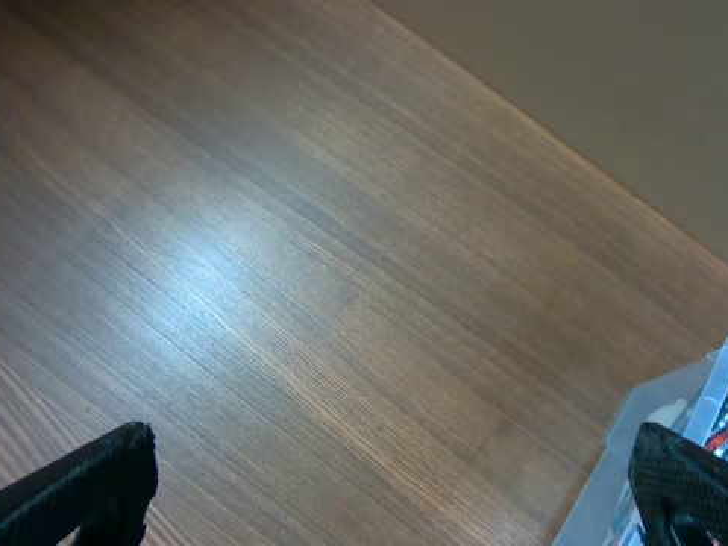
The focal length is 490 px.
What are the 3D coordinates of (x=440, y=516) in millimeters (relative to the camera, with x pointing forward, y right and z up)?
(382, 61, -192)

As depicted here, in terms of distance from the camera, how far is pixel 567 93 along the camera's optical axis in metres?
0.476

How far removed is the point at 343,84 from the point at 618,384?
0.404 m

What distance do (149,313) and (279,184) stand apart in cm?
16.2

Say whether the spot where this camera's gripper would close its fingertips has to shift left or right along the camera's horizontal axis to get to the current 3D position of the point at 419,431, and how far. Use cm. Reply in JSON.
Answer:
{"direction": "right", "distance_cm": 4.1}

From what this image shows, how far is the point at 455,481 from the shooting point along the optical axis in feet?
1.286

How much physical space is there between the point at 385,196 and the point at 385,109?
0.340 feet

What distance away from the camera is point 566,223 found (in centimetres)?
48.9

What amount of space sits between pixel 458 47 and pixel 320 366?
0.370 m

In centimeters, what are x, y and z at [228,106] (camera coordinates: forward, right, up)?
(49.9, -13.4, 16.5)

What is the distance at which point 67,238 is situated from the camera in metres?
0.434

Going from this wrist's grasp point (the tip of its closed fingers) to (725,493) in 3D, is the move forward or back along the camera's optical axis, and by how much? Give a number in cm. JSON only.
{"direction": "back", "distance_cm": 3.0}

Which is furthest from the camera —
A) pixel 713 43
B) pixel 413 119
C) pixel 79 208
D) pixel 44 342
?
pixel 413 119

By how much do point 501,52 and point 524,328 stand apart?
283mm

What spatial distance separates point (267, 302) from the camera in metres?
0.431

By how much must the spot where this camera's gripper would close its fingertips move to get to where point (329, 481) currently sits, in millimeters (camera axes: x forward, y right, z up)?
(289, -31, -128)

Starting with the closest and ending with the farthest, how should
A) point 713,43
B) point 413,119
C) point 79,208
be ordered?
1. point 713,43
2. point 79,208
3. point 413,119

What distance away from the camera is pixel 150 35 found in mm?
521

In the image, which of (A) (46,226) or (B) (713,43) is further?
(A) (46,226)

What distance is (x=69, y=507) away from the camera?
0.075 metres

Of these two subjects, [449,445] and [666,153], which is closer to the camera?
[449,445]

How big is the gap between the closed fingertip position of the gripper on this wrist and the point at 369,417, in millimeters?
321

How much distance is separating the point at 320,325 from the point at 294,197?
0.126 meters

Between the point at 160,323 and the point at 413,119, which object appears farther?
the point at 413,119

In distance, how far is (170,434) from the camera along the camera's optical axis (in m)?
0.386

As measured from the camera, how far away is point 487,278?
0.459 metres

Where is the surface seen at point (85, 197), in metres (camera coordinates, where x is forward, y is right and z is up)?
(0.449, -0.245, 0.066)
